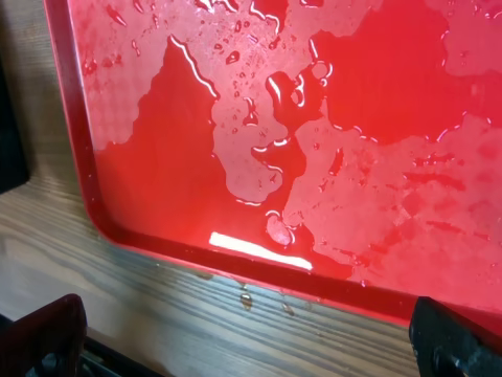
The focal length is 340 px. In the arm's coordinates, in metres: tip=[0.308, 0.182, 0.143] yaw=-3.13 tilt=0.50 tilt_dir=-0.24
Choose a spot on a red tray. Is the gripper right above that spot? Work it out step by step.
Red tray: pixel (328, 145)
Going straight down, the gripper lands at: (357, 179)
Error right in the picture ≈ -0.021 m
Error up in the picture ≈ 0.021 m
Picture right, in the arm's axes = (cos(yaw), sin(yaw)) = (cos(-3.13), sin(-3.13)) = (-1.000, -0.012)
Picture up, in the arm's axes = (-sin(yaw), cos(yaw)) = (0.012, -1.000)
Move = error right · picture right + error up · picture up = -0.021 · (-1.000, -0.012) + 0.021 · (0.012, -1.000) = (0.021, -0.021) m
Goal = tip + move = (0.308, 0.182) + (0.021, -0.021) = (0.329, 0.161) m
Distance to move = √(0.021² + (-0.021)²) = 0.030 m
Lined up (within 0.02 m)? 0.030 ≥ 0.02, so no
